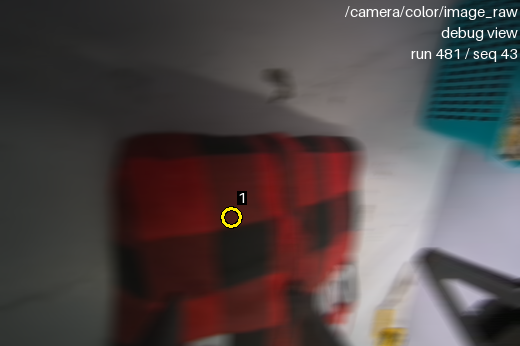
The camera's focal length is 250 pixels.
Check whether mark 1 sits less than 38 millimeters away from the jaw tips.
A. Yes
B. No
B
